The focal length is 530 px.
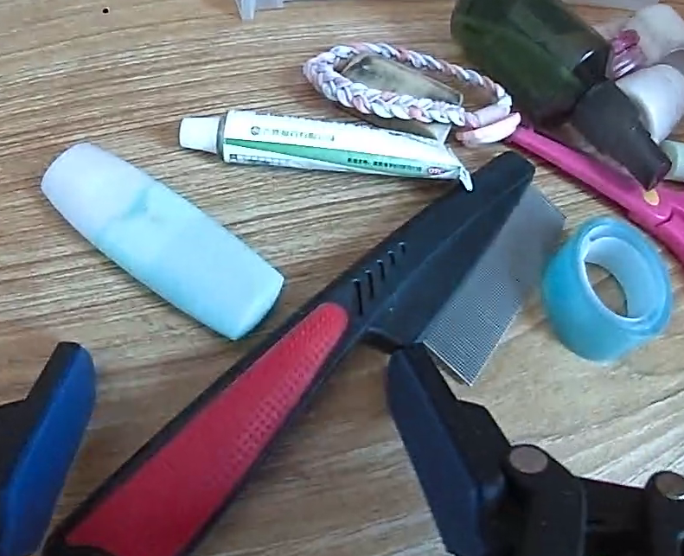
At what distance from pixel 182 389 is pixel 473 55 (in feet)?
0.49

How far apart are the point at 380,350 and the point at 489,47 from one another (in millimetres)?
114

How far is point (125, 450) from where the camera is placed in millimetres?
112

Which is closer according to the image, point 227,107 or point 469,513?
point 469,513

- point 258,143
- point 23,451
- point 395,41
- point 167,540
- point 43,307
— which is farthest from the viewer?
point 395,41

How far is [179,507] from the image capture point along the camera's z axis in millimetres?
96

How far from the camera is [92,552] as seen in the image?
0.09 meters

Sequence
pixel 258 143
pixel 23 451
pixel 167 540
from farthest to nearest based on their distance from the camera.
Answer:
pixel 258 143, pixel 167 540, pixel 23 451

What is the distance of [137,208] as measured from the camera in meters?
0.13

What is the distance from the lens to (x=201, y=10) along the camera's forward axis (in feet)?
0.61

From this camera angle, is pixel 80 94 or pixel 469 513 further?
pixel 80 94

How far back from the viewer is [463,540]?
0.08m

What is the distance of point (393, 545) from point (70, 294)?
0.336ft

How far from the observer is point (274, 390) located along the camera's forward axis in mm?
112

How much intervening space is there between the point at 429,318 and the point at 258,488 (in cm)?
5.9

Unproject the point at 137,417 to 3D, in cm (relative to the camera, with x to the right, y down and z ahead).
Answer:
(-4.7, 3.4, 11.6)

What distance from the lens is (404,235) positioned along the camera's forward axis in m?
0.14

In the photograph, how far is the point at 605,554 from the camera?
7.2cm

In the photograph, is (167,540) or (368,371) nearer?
(167,540)

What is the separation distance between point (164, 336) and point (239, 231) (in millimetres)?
36

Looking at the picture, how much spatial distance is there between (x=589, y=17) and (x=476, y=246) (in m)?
0.18

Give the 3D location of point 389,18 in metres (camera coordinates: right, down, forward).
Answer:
(0.023, -0.106, 0.202)

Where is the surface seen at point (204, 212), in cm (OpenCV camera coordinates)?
(-3.6, -1.7, 13.4)
